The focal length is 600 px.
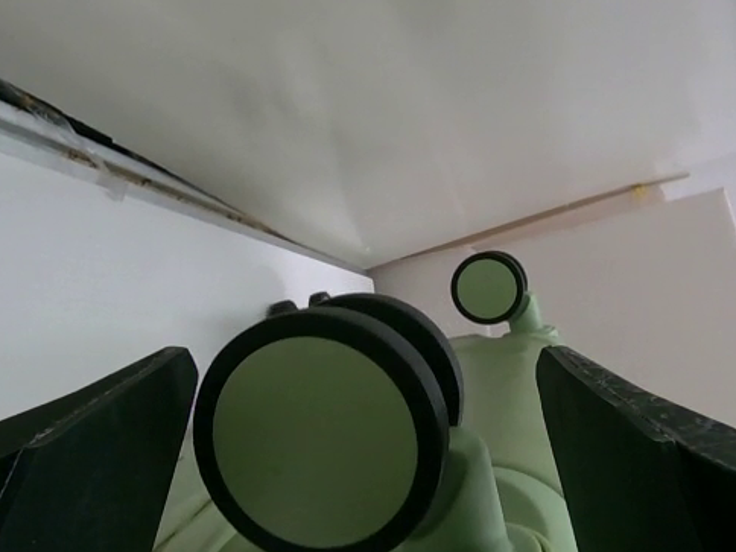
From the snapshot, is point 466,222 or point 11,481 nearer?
point 11,481

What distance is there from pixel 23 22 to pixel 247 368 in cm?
24.7

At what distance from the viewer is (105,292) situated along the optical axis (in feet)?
1.112

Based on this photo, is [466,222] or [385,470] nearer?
[385,470]

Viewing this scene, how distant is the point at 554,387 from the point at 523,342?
0.781ft

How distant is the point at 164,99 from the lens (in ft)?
1.169

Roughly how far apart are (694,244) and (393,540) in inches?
29.87

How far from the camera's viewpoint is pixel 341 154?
48.0 cm

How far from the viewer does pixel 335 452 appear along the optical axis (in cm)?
11.5

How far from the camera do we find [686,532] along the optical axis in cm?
7.5

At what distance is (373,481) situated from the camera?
0.113 metres

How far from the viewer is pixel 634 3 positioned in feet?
1.141

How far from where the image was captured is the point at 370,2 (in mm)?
306

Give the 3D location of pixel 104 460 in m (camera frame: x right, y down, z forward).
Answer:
(-0.047, 0.033, 0.106)

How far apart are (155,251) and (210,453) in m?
0.295

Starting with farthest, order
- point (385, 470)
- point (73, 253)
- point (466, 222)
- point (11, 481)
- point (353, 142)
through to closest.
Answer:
point (466, 222) > point (353, 142) > point (73, 253) > point (385, 470) > point (11, 481)

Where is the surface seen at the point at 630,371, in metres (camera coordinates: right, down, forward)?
(0.341, 0.124, 0.757)

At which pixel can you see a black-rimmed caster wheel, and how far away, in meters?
(329, 450), 0.115 meters
